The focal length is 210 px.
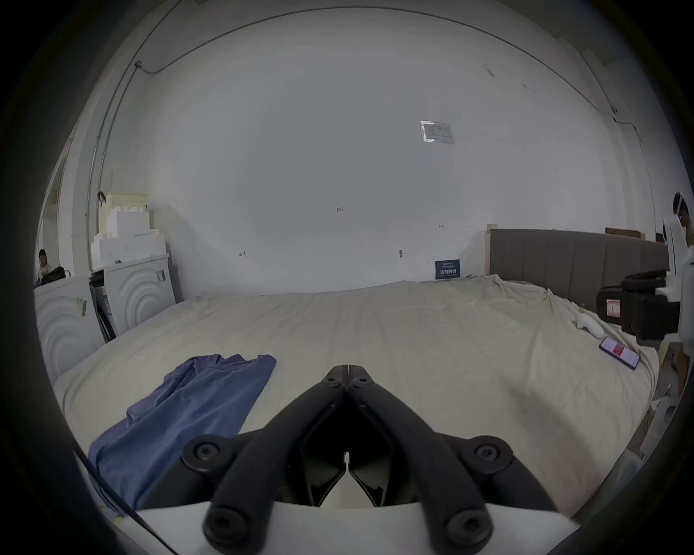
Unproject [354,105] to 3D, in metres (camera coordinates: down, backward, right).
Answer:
(-1.087, -0.987, 0.045)

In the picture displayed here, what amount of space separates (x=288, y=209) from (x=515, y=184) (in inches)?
63.11

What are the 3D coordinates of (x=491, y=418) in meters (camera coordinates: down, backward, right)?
(0.239, -0.237, 0.246)

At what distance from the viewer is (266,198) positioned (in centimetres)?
111.9

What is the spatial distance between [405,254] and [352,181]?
20.91 inches

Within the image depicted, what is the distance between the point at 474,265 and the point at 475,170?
0.643 metres

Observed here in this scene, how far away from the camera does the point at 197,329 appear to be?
66.0 centimetres

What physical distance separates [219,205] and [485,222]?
1755mm

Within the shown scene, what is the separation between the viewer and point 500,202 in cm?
109.7

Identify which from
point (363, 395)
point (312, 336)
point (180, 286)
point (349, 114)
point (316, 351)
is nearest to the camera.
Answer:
point (363, 395)

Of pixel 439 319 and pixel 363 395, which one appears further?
pixel 439 319

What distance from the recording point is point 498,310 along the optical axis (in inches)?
23.95

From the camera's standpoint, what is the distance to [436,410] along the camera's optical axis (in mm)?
290

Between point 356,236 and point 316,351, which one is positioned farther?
point 356,236

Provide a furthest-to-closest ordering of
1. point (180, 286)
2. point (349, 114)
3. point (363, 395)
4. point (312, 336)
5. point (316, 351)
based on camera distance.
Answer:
point (180, 286) > point (349, 114) > point (312, 336) > point (316, 351) > point (363, 395)

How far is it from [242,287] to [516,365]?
1402mm

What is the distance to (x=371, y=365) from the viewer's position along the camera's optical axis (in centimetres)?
44.6

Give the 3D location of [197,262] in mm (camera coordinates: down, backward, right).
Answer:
(-109, -1197, -1064)

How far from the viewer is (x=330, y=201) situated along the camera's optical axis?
1125mm

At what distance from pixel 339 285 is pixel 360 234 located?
1.067 ft

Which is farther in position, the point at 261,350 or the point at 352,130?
the point at 352,130

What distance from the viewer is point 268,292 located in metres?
1.231

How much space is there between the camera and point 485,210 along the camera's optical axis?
1.115 meters
